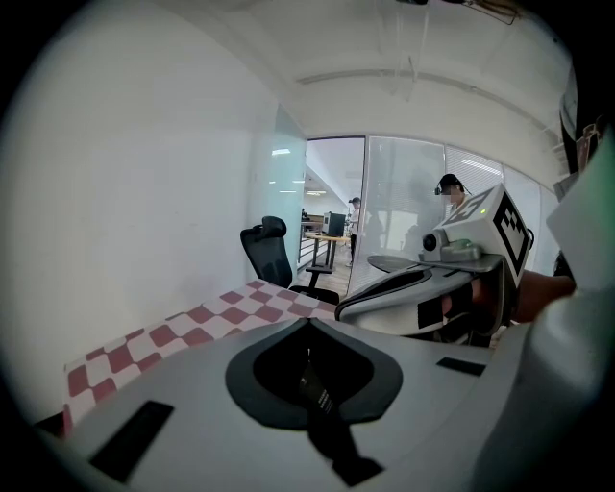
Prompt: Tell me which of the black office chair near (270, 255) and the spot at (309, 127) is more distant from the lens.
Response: the spot at (309, 127)

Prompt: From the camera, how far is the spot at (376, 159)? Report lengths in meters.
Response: approx. 1.69 m

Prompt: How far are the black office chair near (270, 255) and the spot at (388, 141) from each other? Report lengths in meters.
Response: approx. 2.10 m

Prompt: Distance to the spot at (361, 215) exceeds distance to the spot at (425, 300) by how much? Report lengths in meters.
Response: approx. 1.83 m

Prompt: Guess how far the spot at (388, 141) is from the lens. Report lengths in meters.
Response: approx. 1.57 m

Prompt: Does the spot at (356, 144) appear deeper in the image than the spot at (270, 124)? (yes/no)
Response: yes

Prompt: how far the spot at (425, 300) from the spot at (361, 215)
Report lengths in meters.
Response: approx. 2.01 m

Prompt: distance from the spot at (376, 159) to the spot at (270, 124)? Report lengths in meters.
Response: approx. 1.40 m

